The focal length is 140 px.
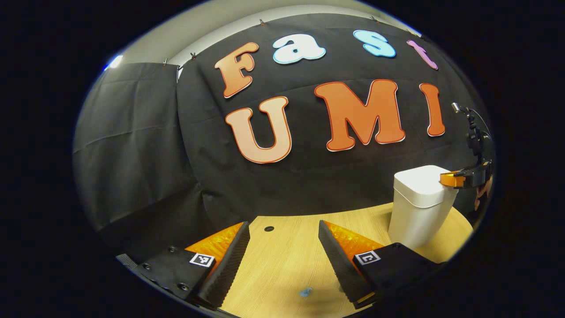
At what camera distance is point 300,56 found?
44.9 cm

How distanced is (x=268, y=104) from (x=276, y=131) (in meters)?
0.142

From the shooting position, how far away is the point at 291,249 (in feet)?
1.449

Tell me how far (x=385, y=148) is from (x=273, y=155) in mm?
484

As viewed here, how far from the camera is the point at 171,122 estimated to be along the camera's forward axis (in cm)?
62.2

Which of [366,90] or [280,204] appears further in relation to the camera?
[280,204]

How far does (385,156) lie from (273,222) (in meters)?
0.639

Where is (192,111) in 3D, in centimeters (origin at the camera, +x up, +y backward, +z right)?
(34.2, -66.3, -52.9)

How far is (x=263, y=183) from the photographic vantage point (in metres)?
0.668

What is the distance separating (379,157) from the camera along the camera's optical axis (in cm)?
48.3

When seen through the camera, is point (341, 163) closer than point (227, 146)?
Yes

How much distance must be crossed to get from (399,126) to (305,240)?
660 mm

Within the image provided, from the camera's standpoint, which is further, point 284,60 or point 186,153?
point 186,153

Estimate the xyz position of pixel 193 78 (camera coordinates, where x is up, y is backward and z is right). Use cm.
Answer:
(62.9, -63.5, -57.8)

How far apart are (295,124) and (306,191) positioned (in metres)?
0.335

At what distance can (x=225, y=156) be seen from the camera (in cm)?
68.4

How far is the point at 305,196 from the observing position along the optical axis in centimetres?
62.7

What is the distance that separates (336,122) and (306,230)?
1.724 feet

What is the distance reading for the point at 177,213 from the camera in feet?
1.684

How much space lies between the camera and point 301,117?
1.749 ft

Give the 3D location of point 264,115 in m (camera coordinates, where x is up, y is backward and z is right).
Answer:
(0.233, -0.576, -0.074)
